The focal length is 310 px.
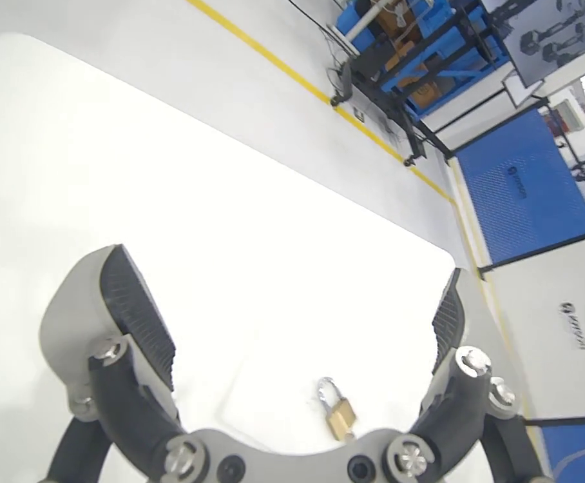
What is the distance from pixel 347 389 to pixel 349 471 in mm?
410

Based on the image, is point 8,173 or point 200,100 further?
point 200,100

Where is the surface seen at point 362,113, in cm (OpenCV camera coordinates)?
(58.3, -106.6, 258.4)

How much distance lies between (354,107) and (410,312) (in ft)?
7.513

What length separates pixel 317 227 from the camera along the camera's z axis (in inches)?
19.93

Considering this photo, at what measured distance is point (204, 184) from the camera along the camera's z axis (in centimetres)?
39.1

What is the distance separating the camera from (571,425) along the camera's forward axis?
2121 millimetres

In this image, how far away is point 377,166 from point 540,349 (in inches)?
79.66

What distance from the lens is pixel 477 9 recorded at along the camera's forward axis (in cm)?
202.4

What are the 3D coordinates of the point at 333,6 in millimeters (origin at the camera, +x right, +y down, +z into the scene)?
(399, -2305, 3036)

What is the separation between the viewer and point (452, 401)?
0.070 metres

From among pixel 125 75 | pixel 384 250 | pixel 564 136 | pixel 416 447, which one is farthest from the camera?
pixel 564 136

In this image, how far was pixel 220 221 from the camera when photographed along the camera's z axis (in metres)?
0.388

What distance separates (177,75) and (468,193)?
2860 millimetres

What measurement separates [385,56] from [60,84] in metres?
2.462

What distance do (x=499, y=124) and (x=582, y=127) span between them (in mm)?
796

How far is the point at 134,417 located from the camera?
68 mm

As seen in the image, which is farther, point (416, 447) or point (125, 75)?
point (125, 75)

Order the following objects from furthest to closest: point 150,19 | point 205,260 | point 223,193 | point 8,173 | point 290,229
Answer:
point 150,19, point 290,229, point 223,193, point 205,260, point 8,173

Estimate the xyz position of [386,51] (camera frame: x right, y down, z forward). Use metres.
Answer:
(0.678, -1.376, 2.233)

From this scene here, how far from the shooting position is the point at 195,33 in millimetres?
1594

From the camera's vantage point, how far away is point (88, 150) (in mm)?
315

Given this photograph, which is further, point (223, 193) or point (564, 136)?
point (564, 136)
